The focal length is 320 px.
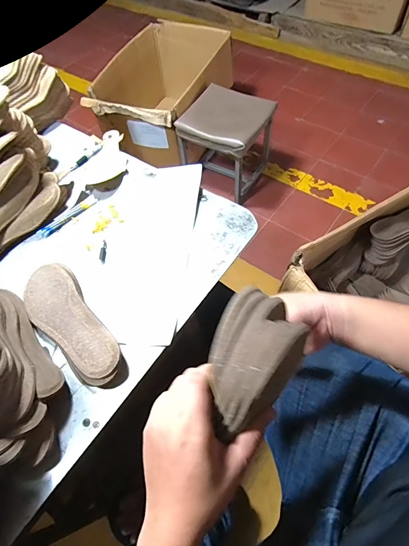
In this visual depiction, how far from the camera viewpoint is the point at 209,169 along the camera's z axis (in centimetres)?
135.5

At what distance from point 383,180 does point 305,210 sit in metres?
0.36

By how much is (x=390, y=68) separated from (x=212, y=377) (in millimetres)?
2045

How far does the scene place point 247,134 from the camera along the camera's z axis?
3.630ft

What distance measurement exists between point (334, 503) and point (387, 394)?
169 millimetres

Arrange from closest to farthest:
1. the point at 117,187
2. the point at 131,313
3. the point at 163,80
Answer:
the point at 131,313 → the point at 117,187 → the point at 163,80

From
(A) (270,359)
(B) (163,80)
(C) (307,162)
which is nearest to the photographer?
(A) (270,359)

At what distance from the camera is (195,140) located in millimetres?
1056

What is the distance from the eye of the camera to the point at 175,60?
1484mm

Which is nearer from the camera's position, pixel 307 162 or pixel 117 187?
pixel 117 187

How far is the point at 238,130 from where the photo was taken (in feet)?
3.64

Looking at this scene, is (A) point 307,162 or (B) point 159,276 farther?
(A) point 307,162

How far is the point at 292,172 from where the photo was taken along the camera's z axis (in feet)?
4.38

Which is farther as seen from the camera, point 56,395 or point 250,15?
point 250,15

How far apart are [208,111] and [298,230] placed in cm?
53.6

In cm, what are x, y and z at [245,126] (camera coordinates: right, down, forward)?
(14.1, -50.9, 110.5)

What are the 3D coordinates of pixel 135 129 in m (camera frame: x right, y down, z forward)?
(-0.246, -0.512, 1.138)

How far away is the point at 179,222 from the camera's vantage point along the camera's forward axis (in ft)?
2.05

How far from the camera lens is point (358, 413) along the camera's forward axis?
456 mm

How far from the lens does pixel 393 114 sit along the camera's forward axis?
1471 mm

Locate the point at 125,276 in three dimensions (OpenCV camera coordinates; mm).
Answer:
(-143, 7, 574)

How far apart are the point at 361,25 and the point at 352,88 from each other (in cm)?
37.8

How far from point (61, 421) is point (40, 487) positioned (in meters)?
0.08
